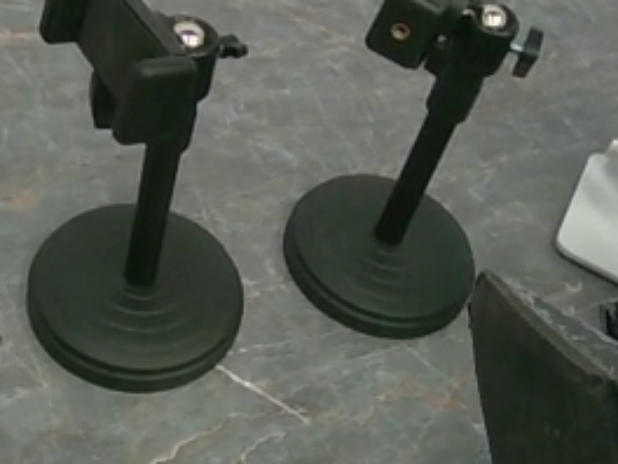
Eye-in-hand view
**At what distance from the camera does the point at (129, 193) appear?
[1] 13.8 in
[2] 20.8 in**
[2]

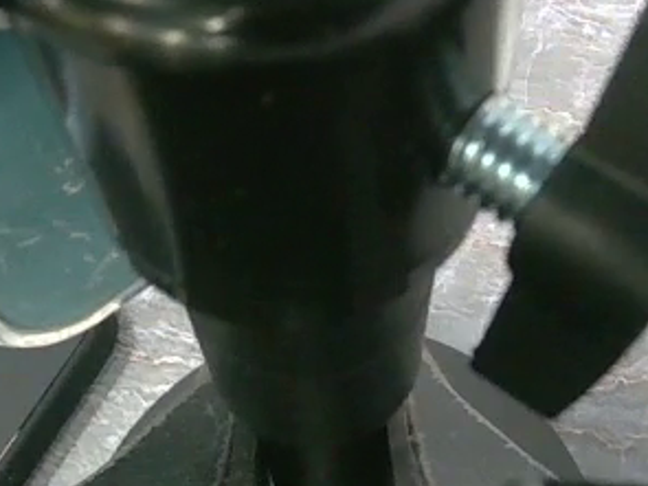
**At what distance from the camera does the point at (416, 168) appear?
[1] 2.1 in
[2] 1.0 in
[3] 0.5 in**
[1]

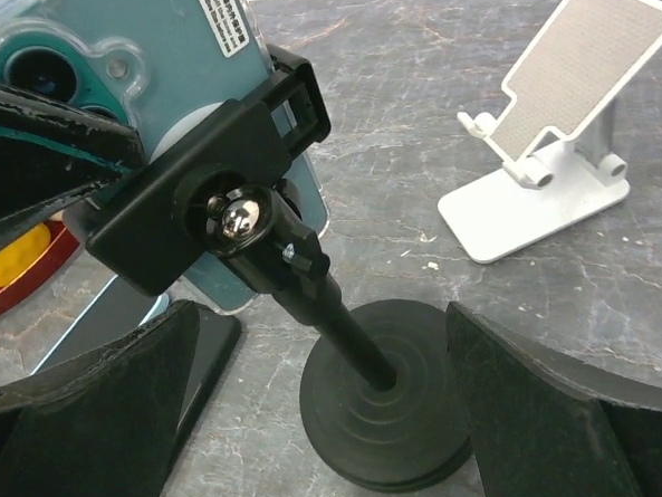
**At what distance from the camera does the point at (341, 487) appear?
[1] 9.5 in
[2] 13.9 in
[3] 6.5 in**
[1]

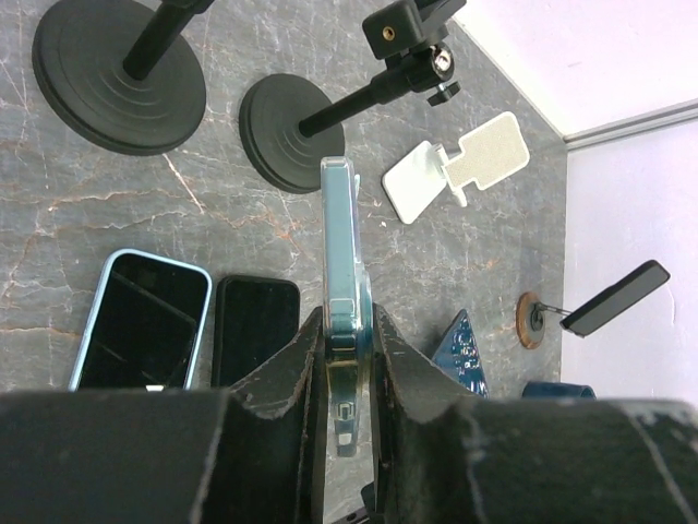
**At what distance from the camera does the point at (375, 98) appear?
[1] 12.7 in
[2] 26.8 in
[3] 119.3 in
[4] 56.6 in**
[1]

